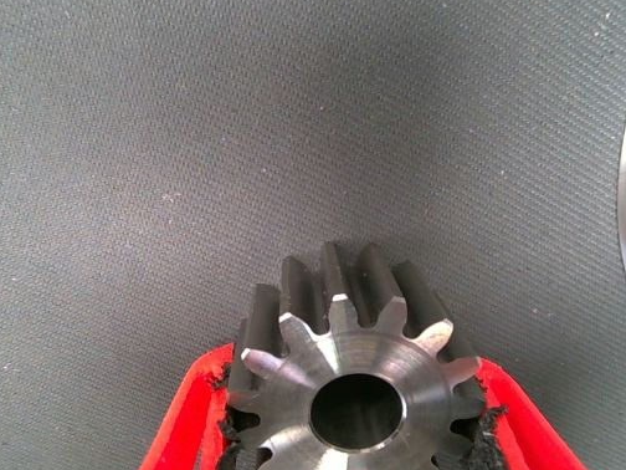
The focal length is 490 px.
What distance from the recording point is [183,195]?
8.9cm

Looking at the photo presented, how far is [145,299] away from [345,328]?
45mm

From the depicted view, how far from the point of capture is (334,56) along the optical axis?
83 millimetres

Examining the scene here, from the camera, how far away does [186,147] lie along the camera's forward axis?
3.41 inches

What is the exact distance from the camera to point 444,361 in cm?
7.5

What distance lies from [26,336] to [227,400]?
49mm

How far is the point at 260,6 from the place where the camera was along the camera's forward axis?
0.081m

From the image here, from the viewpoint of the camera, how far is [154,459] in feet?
0.209

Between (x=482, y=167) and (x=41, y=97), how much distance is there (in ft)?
0.262

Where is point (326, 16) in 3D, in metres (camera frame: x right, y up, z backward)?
(0.002, 0.036, -0.082)

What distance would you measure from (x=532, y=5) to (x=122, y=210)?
0.264 ft

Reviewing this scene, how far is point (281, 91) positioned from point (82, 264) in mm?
50

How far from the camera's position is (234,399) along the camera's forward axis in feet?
0.249

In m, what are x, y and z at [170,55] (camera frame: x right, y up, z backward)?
(-0.024, 0.030, -0.082)

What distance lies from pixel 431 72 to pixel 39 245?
7.9cm

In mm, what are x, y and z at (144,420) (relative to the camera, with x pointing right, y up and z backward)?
(-37, -41, -104)

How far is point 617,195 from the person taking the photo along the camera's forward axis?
0.092 m

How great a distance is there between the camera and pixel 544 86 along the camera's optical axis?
0.285ft
